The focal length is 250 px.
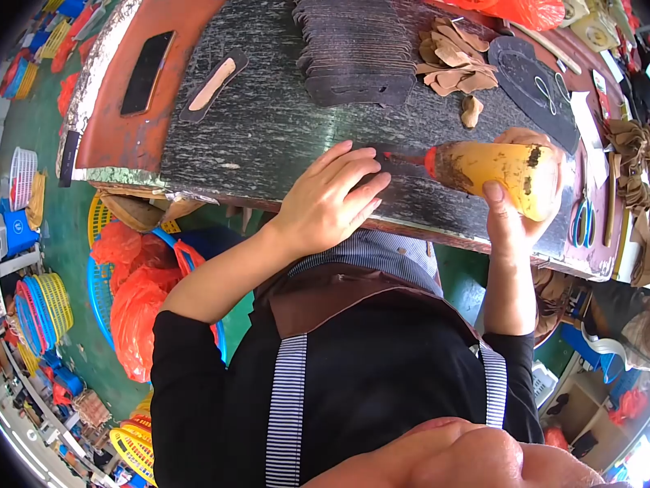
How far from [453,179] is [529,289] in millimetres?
199

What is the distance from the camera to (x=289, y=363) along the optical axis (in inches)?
7.59

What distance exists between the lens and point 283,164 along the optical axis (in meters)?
0.28

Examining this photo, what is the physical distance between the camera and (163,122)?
0.28 meters

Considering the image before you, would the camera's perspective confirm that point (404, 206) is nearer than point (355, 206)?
No

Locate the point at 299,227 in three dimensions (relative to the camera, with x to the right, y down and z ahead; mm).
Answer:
(-26, -16, 258)

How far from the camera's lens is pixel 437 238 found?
325 millimetres

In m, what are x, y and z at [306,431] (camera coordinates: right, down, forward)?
(-0.015, 0.132, 0.141)

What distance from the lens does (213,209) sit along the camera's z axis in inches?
43.04

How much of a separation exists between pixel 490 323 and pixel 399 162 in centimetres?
26.1

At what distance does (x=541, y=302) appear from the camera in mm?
740

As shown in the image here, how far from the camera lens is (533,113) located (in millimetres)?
247

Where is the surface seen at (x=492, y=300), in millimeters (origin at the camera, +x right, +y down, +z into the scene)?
(218, 74, 269)

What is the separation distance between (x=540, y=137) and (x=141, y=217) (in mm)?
567

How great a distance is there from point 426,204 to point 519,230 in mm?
141

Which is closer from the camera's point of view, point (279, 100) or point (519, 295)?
point (519, 295)

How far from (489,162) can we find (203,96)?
33.1 centimetres

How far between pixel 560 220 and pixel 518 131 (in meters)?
0.30

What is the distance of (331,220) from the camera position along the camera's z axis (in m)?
0.24

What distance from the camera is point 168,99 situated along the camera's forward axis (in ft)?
0.91
